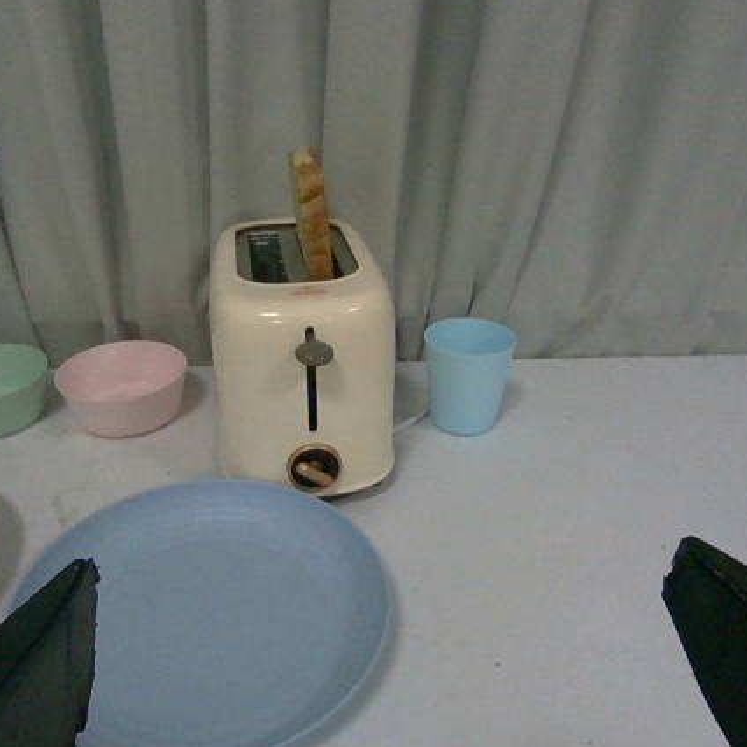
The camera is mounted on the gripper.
Before I pick it up, is the light blue cup wider than 4 cm? (yes/no) -> Yes
How wide must the gripper open to fit around the toaster, in cm? -> About 13 cm
Determine the length of the light blue cup. In cm, please. -> About 10 cm
What is the length of the toaster at its widest or tallest, whichever is longer, in cm? -> About 19 cm
